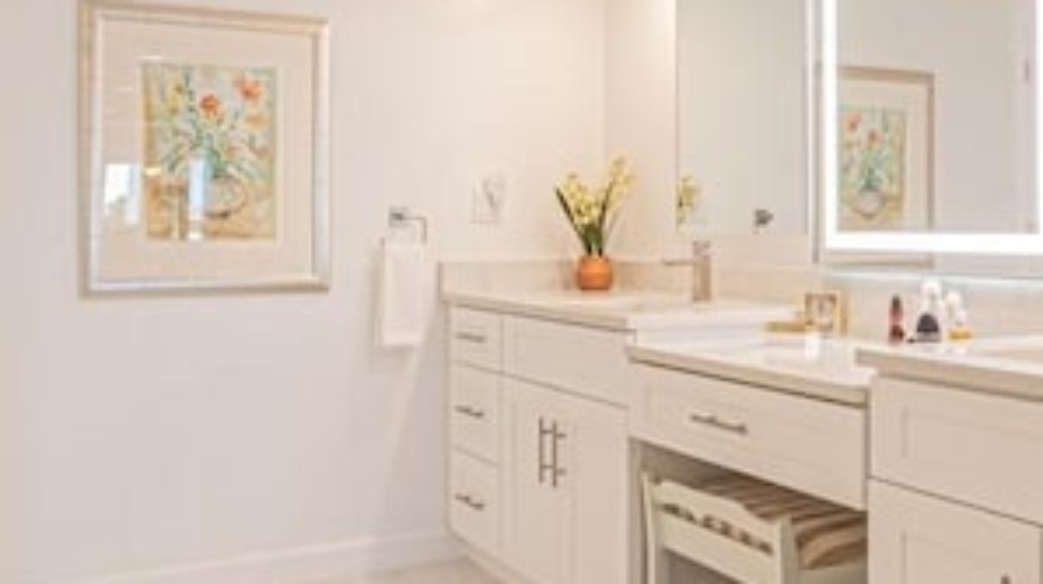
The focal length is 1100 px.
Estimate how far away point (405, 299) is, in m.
3.568
